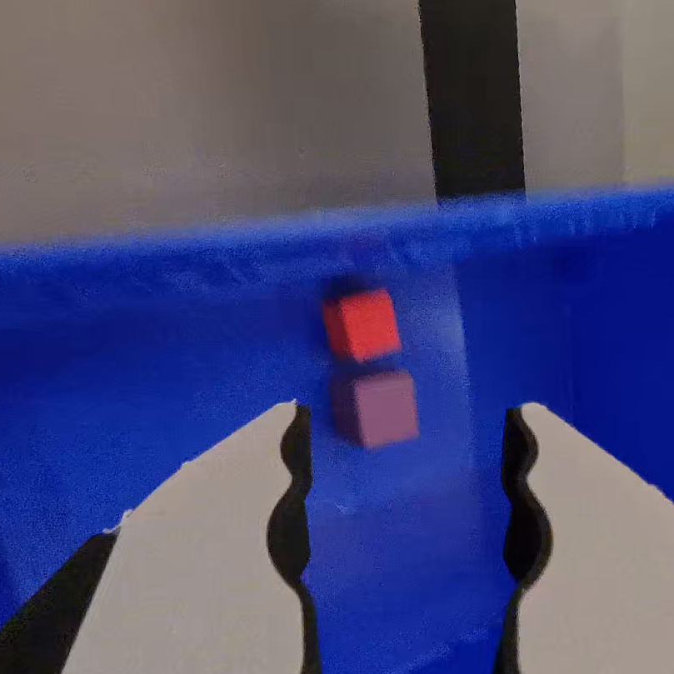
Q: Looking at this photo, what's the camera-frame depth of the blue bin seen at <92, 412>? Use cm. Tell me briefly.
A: Approximately 24.0 centimeters.
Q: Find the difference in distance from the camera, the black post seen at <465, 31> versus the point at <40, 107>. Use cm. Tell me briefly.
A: Close to 6.1 centimeters.
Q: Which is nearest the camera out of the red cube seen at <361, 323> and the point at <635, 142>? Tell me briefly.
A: It's the red cube seen at <361, 323>.
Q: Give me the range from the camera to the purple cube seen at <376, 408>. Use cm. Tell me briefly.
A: Close to 25.5 centimeters.
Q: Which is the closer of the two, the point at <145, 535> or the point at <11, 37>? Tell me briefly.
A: The point at <145, 535> is closer to the camera.
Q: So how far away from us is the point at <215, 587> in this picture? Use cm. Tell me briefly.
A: Close to 8.0 centimeters.
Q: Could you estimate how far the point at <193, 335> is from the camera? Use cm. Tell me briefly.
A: That's 25.4 centimeters.
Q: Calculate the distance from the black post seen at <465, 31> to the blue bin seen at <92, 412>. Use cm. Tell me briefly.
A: The distance is about 21.0 centimeters.
